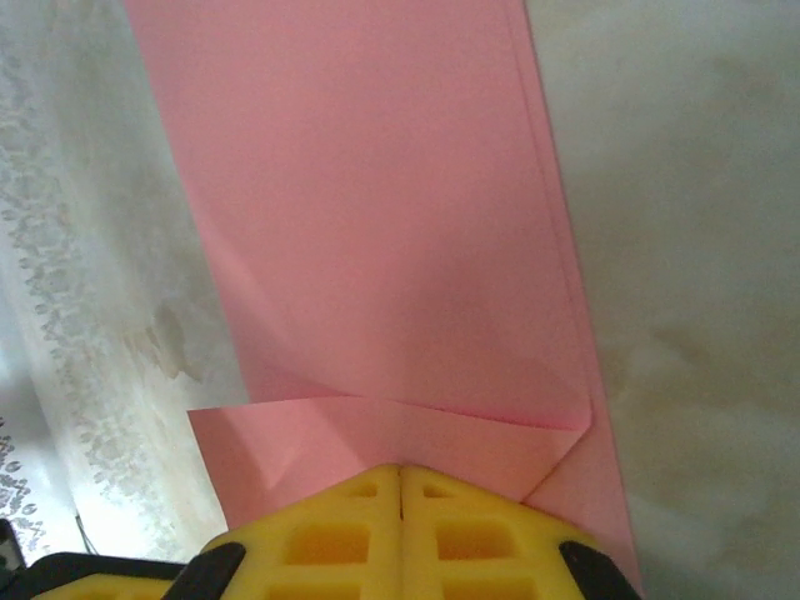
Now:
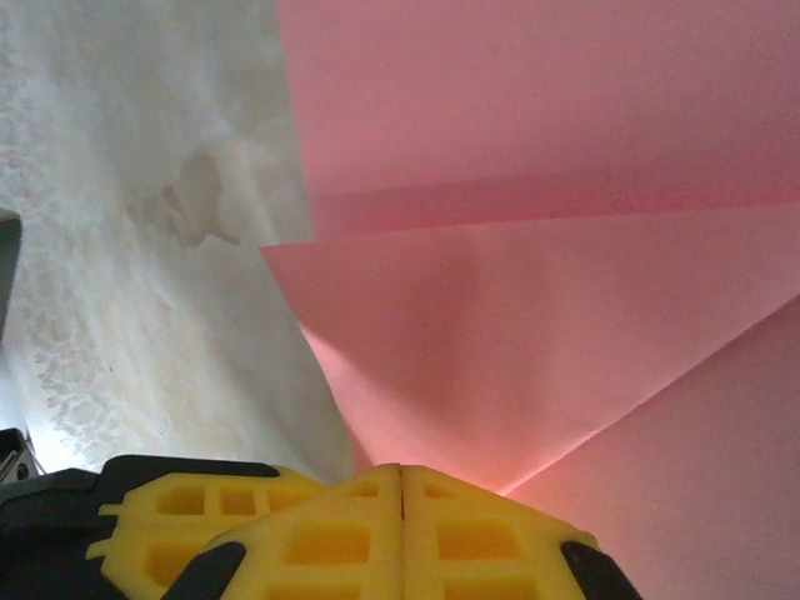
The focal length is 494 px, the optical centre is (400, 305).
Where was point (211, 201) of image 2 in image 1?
[179, 346]
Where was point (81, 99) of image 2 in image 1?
[82, 247]
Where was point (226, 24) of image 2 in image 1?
[168, 216]
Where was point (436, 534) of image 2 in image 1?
on the gripper
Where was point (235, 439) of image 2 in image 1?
hidden
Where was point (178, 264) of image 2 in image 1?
[164, 390]
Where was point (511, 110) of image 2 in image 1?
[349, 322]
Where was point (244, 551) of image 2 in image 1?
on the gripper
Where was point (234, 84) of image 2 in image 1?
[179, 261]
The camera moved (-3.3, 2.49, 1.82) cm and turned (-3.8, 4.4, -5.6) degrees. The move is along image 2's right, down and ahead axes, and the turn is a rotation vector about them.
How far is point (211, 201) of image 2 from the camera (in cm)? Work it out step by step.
Match in image 1: (179, 346)
Lens distortion: small
Without the rotation = (179, 346) rotated by (3.8, -4.4, 5.6) degrees = (131, 290)
Shift in y = 290 − 201 = 89 px
Pixels from centre = 290 − 305 = -15 px
Depth = (focal length × move down − pixels from centre × move ahead) ÷ shift = (494 × 2.49 − (-15) × 1.82) ÷ 89 = (1230.06 − (-27.3)) ÷ 89 = 1257.36 ÷ 89 = 14.1 cm
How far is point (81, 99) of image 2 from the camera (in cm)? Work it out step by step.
Match in image 1: (82, 247)
Lens distortion: small
Without the rotation = (82, 247) rotated by (3.8, -4.4, 5.6) degrees = (30, 174)
Shift in y = 174 − 99 = 75 px
Pixels from centre = 174 − 305 = -131 px
Depth = (focal length × move down − pixels from centre × move ahead) ÷ shift = (494 × 2.49 − (-131) × 1.82) ÷ 75 = (1230.06 − (-238.42)) ÷ 75 = 1468.48 ÷ 75 = 19.6 cm
